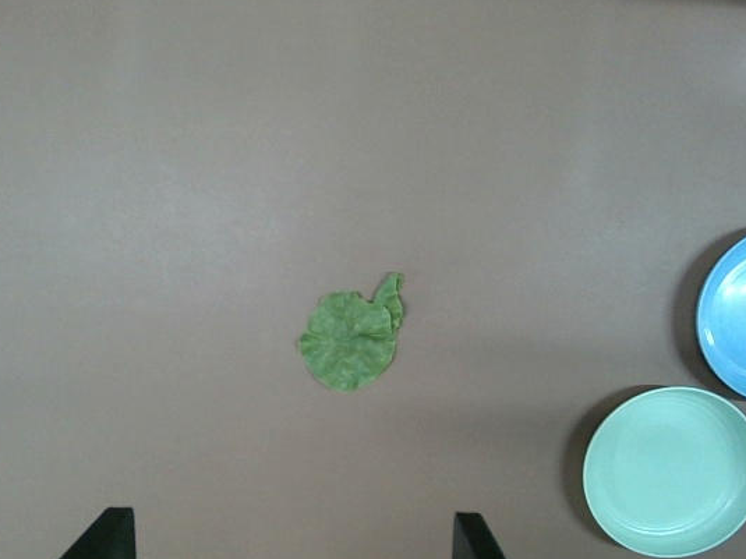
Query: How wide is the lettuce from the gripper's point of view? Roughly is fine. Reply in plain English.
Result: The width across the lettuce works out to 119 millimeters.
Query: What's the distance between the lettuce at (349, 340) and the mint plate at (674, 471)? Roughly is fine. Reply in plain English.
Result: The straight-line distance between the lettuce and the mint plate at (674, 471) is 404 millimeters.
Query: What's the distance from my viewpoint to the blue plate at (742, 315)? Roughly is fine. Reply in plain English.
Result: The distance between the lens and the blue plate at (742, 315) is 594 millimeters.
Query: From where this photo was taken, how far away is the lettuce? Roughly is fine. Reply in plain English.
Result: The z-distance from the camera to the lettuce is 617 millimeters.
